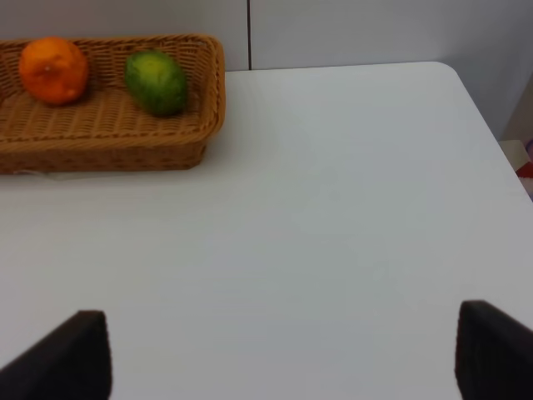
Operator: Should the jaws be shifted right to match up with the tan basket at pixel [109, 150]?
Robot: No
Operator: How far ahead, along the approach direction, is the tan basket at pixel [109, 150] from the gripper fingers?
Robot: 36.3 cm
